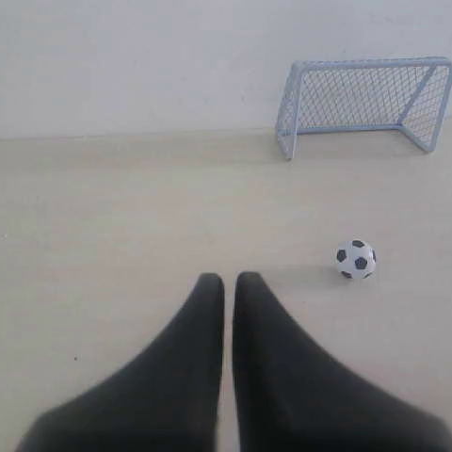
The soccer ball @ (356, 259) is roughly 3.3 cm across.
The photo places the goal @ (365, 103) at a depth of 68.8 cm.
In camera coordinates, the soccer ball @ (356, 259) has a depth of 38.5 cm.
